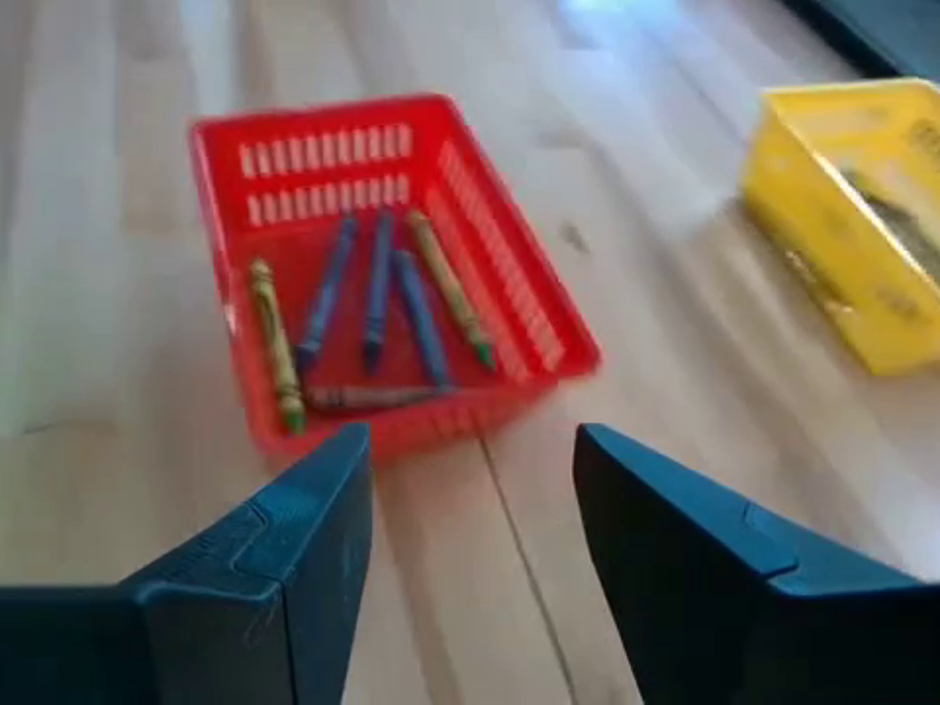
(1) To put the yellow basket at (815,177) where the red basket at (328,120) is, should it go right or left in the photo?
Solution: left
(2) Would the fingertips stop short of the yellow basket at (815,177) with the gripper advancing 88 mm?
Solution: yes
